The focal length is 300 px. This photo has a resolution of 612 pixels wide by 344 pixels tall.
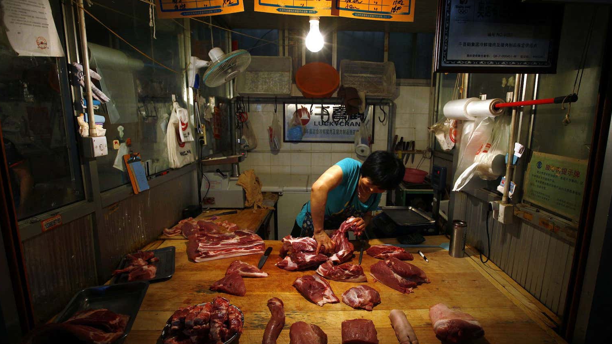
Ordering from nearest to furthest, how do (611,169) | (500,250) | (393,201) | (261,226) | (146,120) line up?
(611,169), (500,250), (146,120), (261,226), (393,201)

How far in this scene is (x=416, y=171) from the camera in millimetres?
5159

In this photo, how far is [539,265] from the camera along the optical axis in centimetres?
205

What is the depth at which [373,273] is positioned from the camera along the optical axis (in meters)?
2.37

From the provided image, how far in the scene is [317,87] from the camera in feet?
16.3

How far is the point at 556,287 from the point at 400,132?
394 cm

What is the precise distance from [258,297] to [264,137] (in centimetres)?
385

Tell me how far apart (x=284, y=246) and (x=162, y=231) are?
4.89 ft

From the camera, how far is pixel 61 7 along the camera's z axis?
1.93m

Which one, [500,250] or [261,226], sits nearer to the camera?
[500,250]

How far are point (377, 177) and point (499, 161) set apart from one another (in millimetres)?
931

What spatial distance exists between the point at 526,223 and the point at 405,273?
0.95 m

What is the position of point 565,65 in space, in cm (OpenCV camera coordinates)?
(166, -68, 186)

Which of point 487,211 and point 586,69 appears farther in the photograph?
point 487,211

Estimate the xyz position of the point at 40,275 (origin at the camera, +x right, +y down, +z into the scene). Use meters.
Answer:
(-1.59, 0.62, 1.83)

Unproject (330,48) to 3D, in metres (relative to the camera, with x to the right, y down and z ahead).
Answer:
(0.44, -2.22, 5.32)

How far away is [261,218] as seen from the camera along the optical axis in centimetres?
388

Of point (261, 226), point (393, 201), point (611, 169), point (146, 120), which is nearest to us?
point (611, 169)

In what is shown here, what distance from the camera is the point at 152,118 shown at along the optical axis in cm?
307

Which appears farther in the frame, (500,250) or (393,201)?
(393,201)

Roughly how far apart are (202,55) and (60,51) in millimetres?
2213

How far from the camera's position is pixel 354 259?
8.68 feet

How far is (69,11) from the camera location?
1.98m
